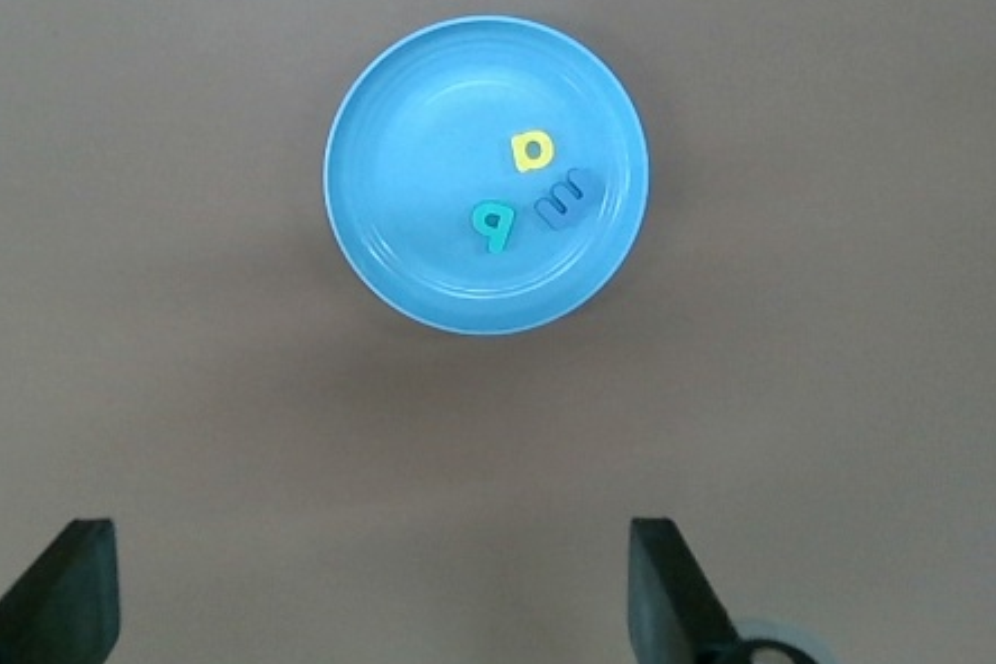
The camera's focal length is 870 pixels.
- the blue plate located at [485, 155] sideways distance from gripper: 4.4cm right.
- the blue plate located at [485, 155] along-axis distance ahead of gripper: 38.4cm.
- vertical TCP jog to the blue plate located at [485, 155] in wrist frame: 6.2cm up.
